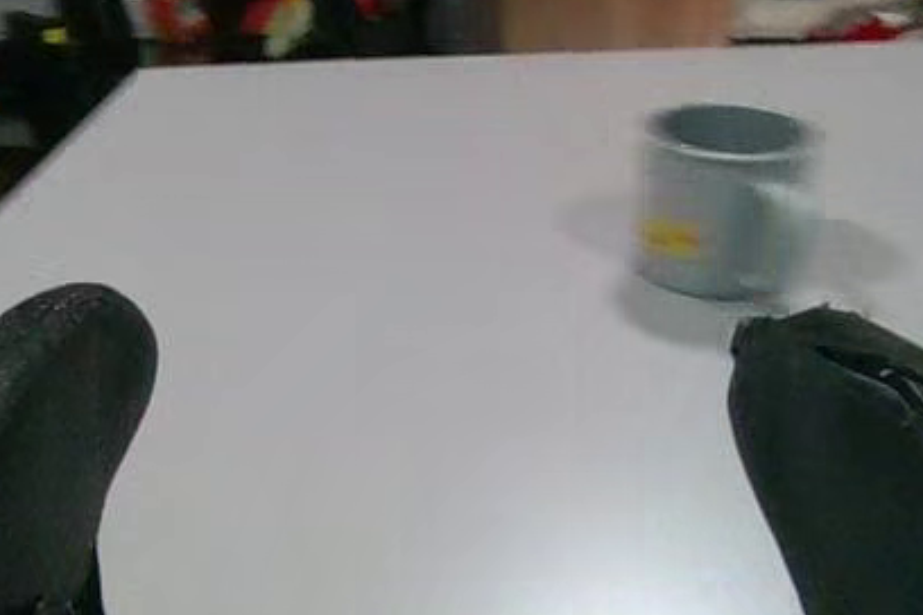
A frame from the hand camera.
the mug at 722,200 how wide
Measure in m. 0.065 metres
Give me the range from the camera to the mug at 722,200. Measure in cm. 39.4 centimetres
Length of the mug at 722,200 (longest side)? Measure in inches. 3.7 inches
